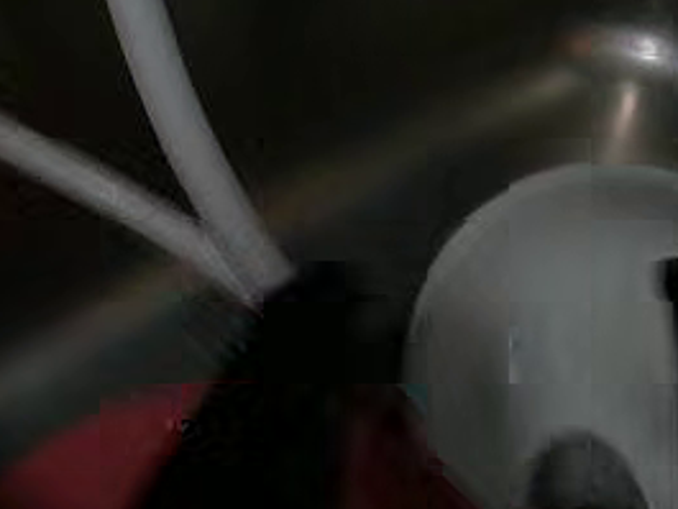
Q: If you measured straight from the surface at [597, 290] to the surface at [377, 62] with a ruler, what would you get? A rough figure will do. Reply in plain English.
A: Going straight from the surface at [597, 290] to the surface at [377, 62] covers 5 inches.
Q: If you measured straight from the surface at [533, 182] to the surface at [359, 141] with a ruler, what would you get? A rough figure will do. Reply in plain English.
A: Going straight from the surface at [533, 182] to the surface at [359, 141] covers 3 inches.
Q: If you measured straight from the surface at [605, 292] to the surface at [298, 211] with a ruler, what would you get? A rough figure will do. Reply in plain English.
A: Going straight from the surface at [605, 292] to the surface at [298, 211] covers 5 inches.
Q: Could you estimate how far the surface at [65, 318] is from the camera? A rough figure will do. Reply in plain English.
A: Relative to the camera, the surface at [65, 318] sits at a depth of 15 inches.
Q: The surface at [359, 141] closer than 29 inches to the lens? (yes/no)
A: yes
Q: At what distance from the camera does the surface at [597, 290] appear? A rough figure will do. Reply in plain English.
A: The camera is separated from the surface at [597, 290] by 15 inches.
Q: Quick one: depth of the surface at [377, 62]? A rough figure will do. Reply in plain English.
A: In camera coordinates, the surface at [377, 62] has a depth of 16 inches.
